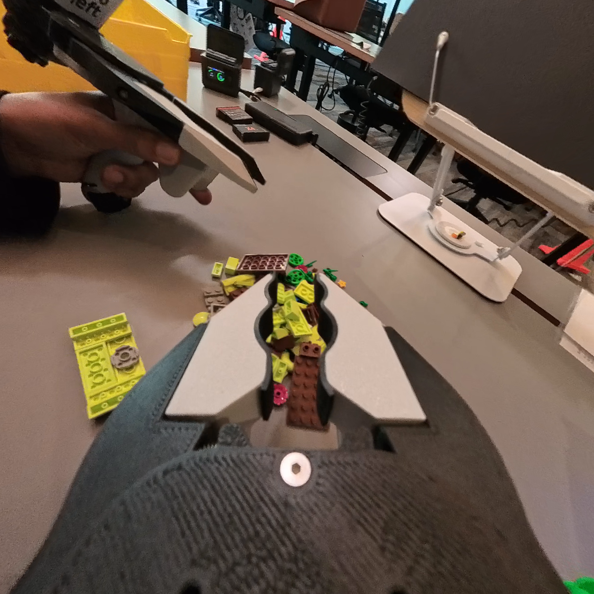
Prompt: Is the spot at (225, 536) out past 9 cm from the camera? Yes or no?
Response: No

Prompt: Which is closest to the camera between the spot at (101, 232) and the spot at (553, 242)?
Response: The spot at (101, 232) is the nearer one.

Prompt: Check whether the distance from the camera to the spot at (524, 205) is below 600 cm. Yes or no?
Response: Yes

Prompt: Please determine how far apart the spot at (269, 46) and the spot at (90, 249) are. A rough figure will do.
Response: It comes to 310 cm.

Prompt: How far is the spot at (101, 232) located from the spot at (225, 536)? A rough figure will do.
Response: It comes to 27 cm.

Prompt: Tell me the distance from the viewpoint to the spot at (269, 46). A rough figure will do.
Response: Close to 231 cm.

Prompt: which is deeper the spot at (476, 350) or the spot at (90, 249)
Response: The spot at (476, 350) is further.

